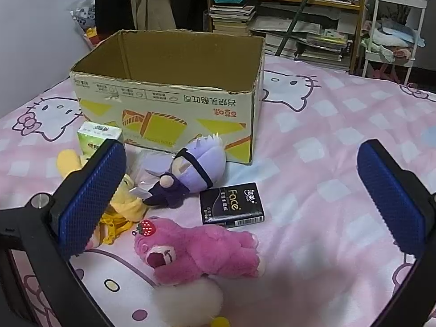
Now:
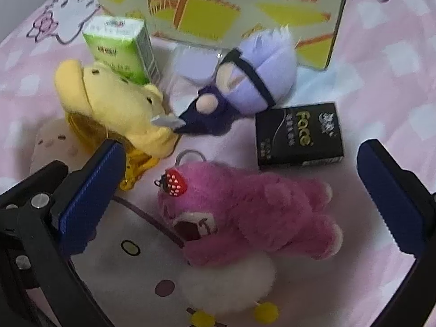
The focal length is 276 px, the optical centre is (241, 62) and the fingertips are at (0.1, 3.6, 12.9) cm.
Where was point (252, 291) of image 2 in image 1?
[206, 305]
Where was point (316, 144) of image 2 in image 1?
[243, 208]
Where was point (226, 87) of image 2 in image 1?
[178, 171]
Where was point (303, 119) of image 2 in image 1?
[233, 194]
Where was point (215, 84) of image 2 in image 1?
[170, 172]
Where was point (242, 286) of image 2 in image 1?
[198, 298]
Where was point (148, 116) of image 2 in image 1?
[126, 190]
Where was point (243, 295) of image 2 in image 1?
[199, 305]
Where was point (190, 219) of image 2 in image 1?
[158, 250]
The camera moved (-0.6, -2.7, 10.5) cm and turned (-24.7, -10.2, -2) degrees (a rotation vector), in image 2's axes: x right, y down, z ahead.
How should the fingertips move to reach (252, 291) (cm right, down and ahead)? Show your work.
Match in image 1: (206, 305)
Lens distortion: too large to triangulate
Estimated depth ~ 12.1 cm
Right of the camera ~ 0.7 cm
Down from the camera ~ 13.5 cm
From the fingertips = (right, down, depth) - fingertips = (0.7, 13.5, 12.1) - (0.1, 3.6, 12.9) = (0.6, 9.9, -0.8) cm
Would the fingertips close on that exact spot? no
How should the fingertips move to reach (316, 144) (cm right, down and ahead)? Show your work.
Match in image 1: (243, 208)
Lens distortion: too large to triangulate
Estimated depth ~ 18.6 cm
Right of the camera ~ 5.4 cm
Down from the camera ~ 5.8 cm
From the fingertips = (right, down, depth) - fingertips = (5.4, 5.8, 18.6) - (0.1, 3.6, 12.9) = (5.3, 2.2, 5.7) cm
Would the fingertips close on that exact spot? no
